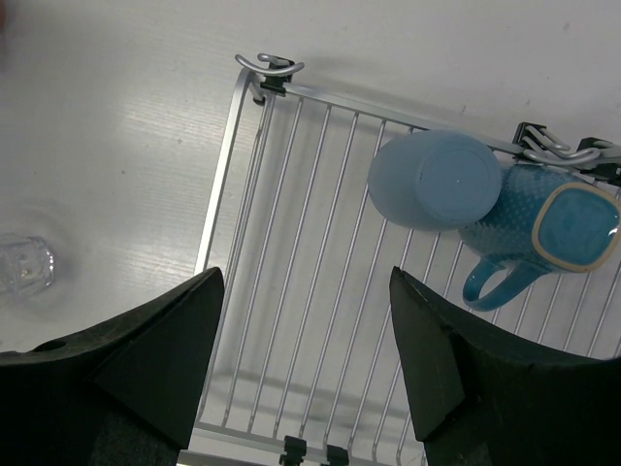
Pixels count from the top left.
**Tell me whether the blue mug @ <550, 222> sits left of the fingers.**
no

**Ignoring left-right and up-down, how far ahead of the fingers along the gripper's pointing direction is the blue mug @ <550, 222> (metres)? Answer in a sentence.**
The fingertips would come level with the blue mug @ <550, 222> after a forward move of 0.066 m.

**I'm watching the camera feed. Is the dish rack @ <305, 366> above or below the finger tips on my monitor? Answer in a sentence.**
The dish rack @ <305, 366> appears below the finger tips in the photo.

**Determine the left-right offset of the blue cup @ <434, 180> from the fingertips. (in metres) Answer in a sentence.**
The side-to-side move that centers the gripper on the blue cup @ <434, 180> is 0.071 m to the right.

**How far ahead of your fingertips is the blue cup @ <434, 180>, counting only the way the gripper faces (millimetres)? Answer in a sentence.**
The forward distance from the fingertips along the gripper's pointing direction to the blue cup @ <434, 180> is 82 mm.

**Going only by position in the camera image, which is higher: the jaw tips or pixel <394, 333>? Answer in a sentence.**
In the camera image, the jaw tips appear higher than pixel <394, 333>.

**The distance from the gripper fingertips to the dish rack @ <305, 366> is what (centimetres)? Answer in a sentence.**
The dish rack @ <305, 366> is located 27.2 cm from the end effector's fingertips.

